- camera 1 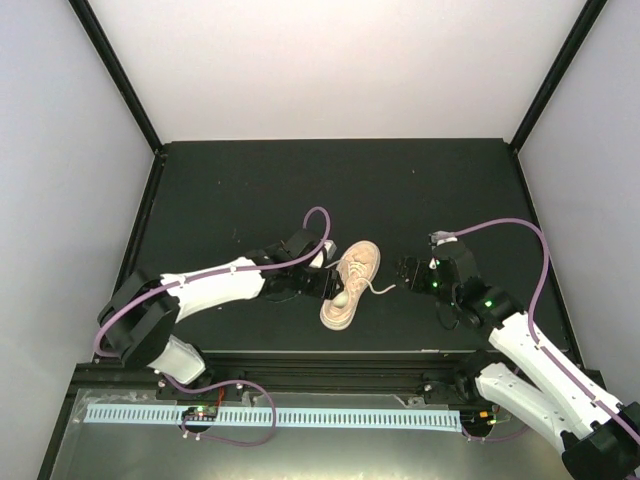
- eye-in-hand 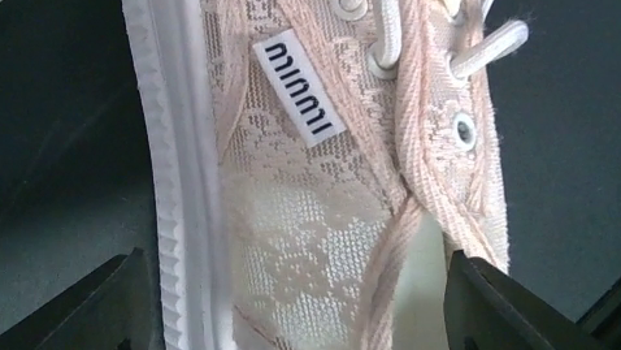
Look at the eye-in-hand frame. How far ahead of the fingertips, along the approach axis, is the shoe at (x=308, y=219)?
15 millimeters
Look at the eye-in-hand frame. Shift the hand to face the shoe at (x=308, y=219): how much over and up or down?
2 millimeters to the right, 4 millimeters up
